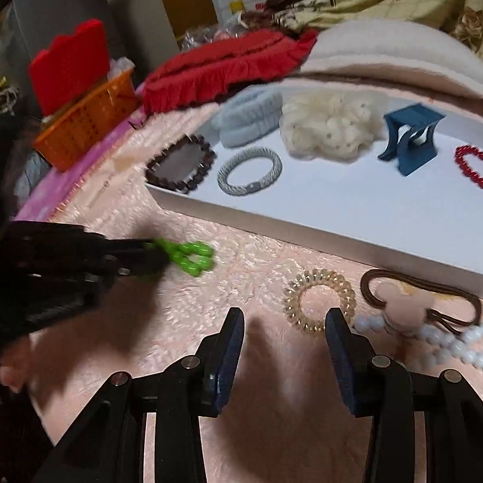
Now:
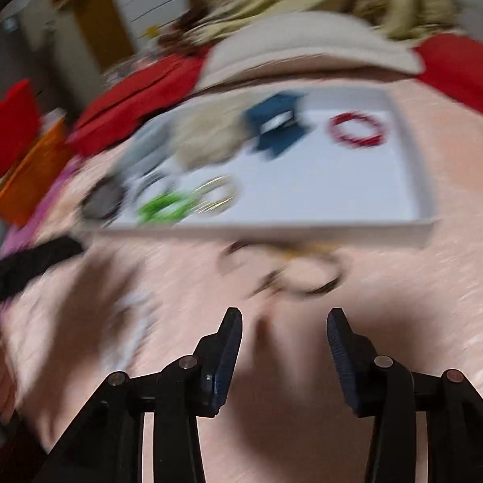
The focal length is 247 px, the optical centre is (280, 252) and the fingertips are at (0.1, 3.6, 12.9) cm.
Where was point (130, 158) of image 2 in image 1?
[221, 124]
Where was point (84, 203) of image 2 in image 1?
[156, 161]
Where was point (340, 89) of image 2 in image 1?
[466, 119]
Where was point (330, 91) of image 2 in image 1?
[456, 118]
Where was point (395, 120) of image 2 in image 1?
out of view
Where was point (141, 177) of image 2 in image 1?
[232, 149]
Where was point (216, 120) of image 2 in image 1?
[338, 110]
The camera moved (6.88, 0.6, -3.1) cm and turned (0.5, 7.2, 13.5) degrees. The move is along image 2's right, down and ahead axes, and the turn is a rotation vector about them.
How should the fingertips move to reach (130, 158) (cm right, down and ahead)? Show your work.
Match in image 1: (221, 124)
Lens distortion: too large to triangulate
Estimated depth ≈ 24.7 cm
Right of the camera ≈ -18.5 cm
Down from the camera ≈ -11.6 cm
From the fingertips = (right, down, depth) − fingertips = (-18.5, -11.6, 24.7) − (0.1, 3.6, 12.9) = (-18.6, -15.2, 11.8) cm
If I closed now, would that point be between the fingertips? no
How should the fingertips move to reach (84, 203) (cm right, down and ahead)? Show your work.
Match in image 1: (156, 161)
Lens distortion: too large to triangulate
Estimated depth ≈ 21.1 cm
Right of the camera ≈ -22.2 cm
Down from the camera ≈ -5.5 cm
From the fingertips = (right, down, depth) − fingertips = (-22.2, -5.5, 21.1) − (0.1, 3.6, 12.9) = (-22.3, -9.1, 8.2) cm
If I closed now, would that point be between the fingertips? no
